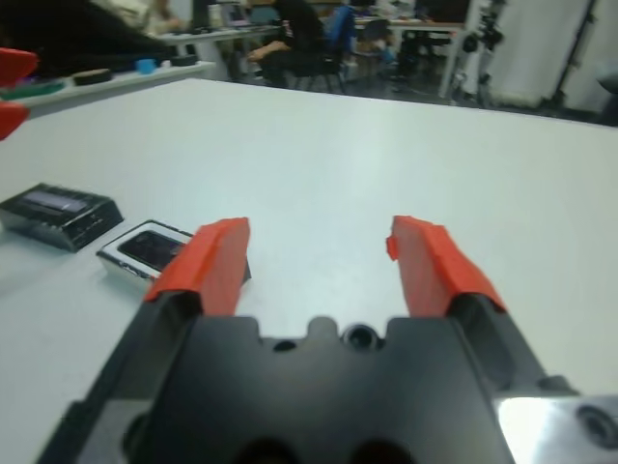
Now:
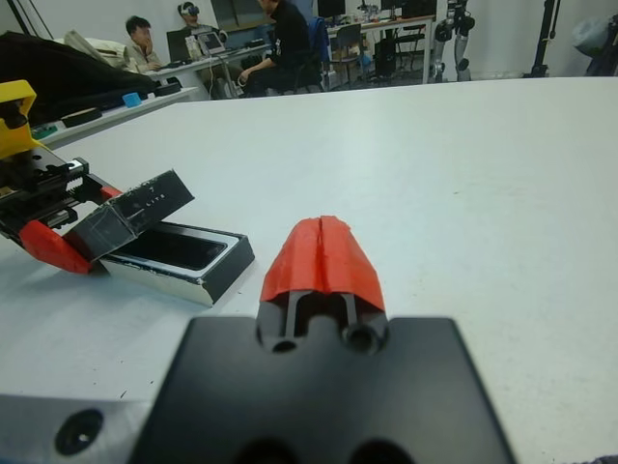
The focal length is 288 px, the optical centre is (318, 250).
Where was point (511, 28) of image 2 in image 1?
[538, 50]
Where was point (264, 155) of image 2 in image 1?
[270, 156]
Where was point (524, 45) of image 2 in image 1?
[548, 70]
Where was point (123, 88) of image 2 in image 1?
[137, 52]
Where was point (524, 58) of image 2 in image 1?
[546, 81]
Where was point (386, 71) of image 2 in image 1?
[407, 71]
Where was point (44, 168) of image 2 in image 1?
moved
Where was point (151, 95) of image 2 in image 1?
[166, 63]
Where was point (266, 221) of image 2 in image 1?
[262, 233]
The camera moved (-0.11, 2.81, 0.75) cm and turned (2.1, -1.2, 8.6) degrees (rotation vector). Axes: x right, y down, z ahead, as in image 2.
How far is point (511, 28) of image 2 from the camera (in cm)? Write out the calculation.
In image 1: (538, 50)
Lens distortion: small
Corrected for the turn = (538, 50) rotated by (-2.1, 1.2, -8.6) degrees = (510, 32)
Parallax in y = 32 - 28 = 4 px, too small to triangulate
Depth ≈ 265.8 cm
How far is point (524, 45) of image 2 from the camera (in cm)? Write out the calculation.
In image 1: (548, 70)
Lens distortion: small
Corrected for the turn = (548, 70) rotated by (-2.1, 1.2, -8.6) degrees = (524, 49)
Parallax in y = 49 - 45 = 4 px, too small to triangulate
Depth ≈ 267.1 cm
